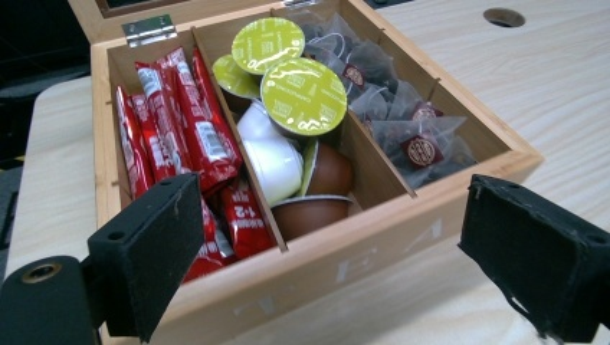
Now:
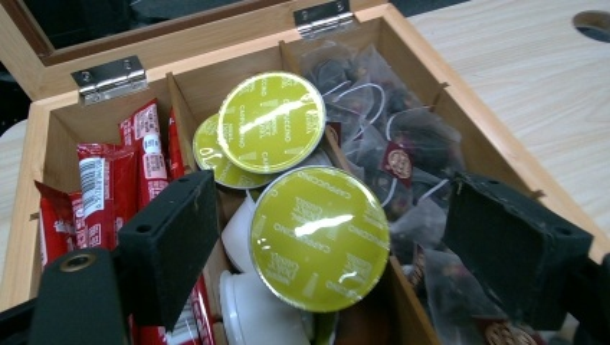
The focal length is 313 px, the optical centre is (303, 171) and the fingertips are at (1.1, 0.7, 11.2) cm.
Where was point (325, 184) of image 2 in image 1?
[306, 67]
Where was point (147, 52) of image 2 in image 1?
[176, 12]
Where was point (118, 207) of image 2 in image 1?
[169, 92]
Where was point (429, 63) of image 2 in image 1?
[373, 19]
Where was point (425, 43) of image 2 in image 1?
[370, 9]
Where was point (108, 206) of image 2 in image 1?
[163, 89]
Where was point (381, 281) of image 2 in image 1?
[343, 123]
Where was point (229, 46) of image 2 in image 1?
[235, 11]
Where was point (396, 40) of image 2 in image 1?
[351, 8]
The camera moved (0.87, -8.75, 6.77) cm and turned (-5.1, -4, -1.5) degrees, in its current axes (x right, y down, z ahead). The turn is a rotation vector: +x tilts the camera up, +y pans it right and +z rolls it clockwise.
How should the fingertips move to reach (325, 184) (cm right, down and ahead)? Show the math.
Match in image 1: (306, 67)
Lens distortion: small
With the camera's turn undone = (306, 67) rotated by (5.1, 4, 1.5) degrees = (332, 35)
Shift in y = 35 - 184 = -149 px
Pixels from centre = 35 - 171 = -136 px
Depth = (focal length × move down - pixels from centre × move ahead) / shift = (313 × (-8.75) - (-136) × 6.77) / (-149) = (-2738.75 - (-920.72)) / (-149) = -1818.03 / (-149) = 12.2 cm
Right of the camera = (x - centre x) × depth / focal length = (325 - 303) × 12.2 / 313 = 0.9 cm
Down from the camera = (y - centre y) × depth / focal length = (184 - 171) × 12.2 / 313 = 0.5 cm
From the fingertips = (right, down, depth) - fingertips = (0.9, 0.5, 12.2) - (1.1, 0.7, 11.2) = (-0.2, -0.2, 1.0) cm
Between the fingers? maybe
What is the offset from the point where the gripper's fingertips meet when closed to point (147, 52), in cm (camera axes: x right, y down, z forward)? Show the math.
Match in image 1: (176, 12)
Lens distortion: small
With the camera's turn undone = (176, 12) rotated by (5.1, 4, 1.5) degrees = (200, -23)
Shift in y = -23 - 52 = -75 px
Pixels from centre = -23 - 171 = -194 px
Depth = (focal length × move down - pixels from centre × move ahead) / shift = (313 × (-8.75) - (-194) × 6.77) / (-75) = (-2738.75 - (-1313.38)) / (-75) = -1425.37 / (-75) = 19.0 cm
Right of the camera ≈ -9.5 cm
Down from the camera ≈ -7.4 cm
From the fingertips = (right, down, depth) - fingertips = (-9.5, -7.4, 19.0) - (1.1, 0.7, 11.2) = (-10.6, -8.1, 7.8) cm
Between the fingers? no
